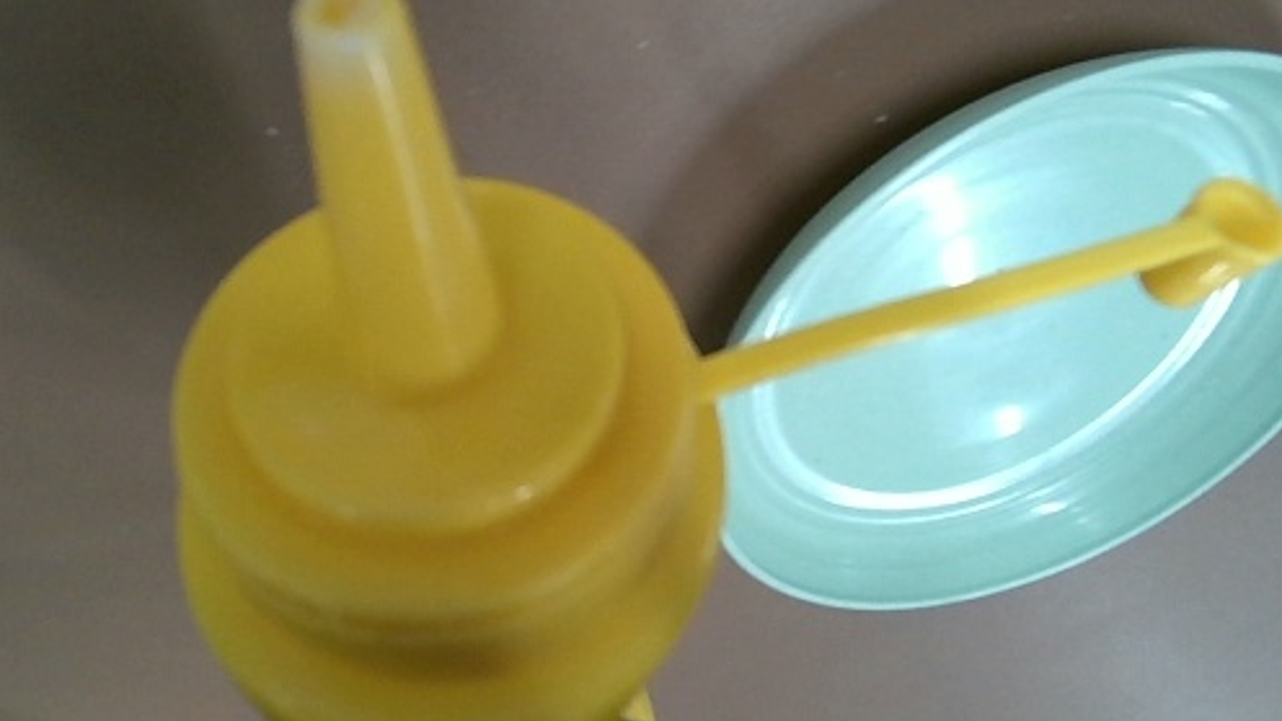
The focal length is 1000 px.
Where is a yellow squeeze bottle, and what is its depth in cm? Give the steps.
Location: (448, 438)
Edges: (208, 634), (629, 249)
Size in pixels = sqrt((629 - 208)^2 + (634 - 249)^2) = 570 px
Physical size: about 5.7 cm
Distance = focal length * physical size / size in pixels = 1000 * 5.7 / 570 = 10.0 cm
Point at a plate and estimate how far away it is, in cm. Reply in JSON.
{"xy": [960, 463], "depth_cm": 32.6}
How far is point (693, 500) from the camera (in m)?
0.10
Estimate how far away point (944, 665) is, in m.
0.43
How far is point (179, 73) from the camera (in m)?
0.20
